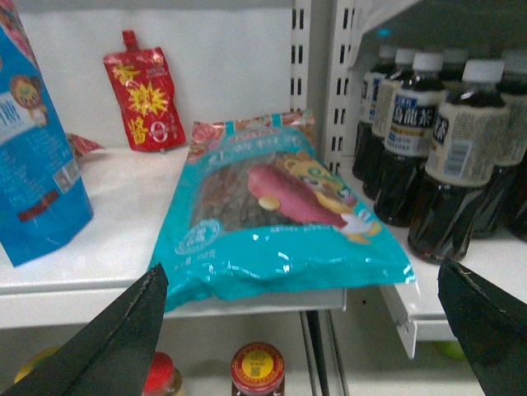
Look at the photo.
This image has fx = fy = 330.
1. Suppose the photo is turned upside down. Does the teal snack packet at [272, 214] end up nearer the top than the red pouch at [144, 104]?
Yes.
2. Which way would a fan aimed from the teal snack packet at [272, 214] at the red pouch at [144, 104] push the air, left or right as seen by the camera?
Left.
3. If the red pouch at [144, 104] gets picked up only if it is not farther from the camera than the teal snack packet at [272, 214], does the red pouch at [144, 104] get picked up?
No.
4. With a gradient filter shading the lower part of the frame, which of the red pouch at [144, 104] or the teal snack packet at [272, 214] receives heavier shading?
The teal snack packet.
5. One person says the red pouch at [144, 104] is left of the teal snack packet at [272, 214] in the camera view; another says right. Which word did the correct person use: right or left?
Left.
